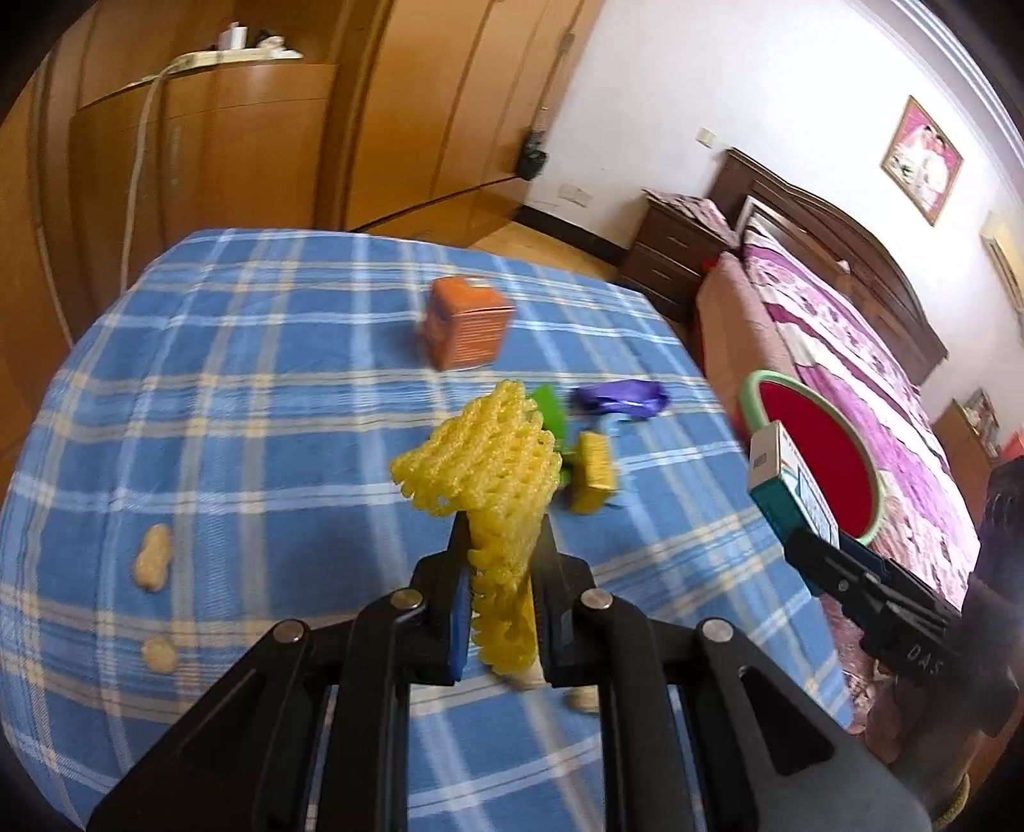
(1) Is the orange box seen at (467, 319) broader than 2.7in? Format: JSON
Solution: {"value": false}
(2) The purple wrapper seen at (641, 400): which way does the orange box seen at (467, 319) have to move to get there, right or left? Format: JSON
Solution: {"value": "right"}
(3) Moving the orange box seen at (467, 319) toward the blue plaid cloth seen at (240, 402): is that a move to the left or to the right in this view? Format: JSON
Solution: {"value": "left"}
(4) Does the purple wrapper seen at (641, 400) lie closer to the camera than the blue plaid cloth seen at (240, 402), or farther from it? Format: JSON
Solution: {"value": "farther"}
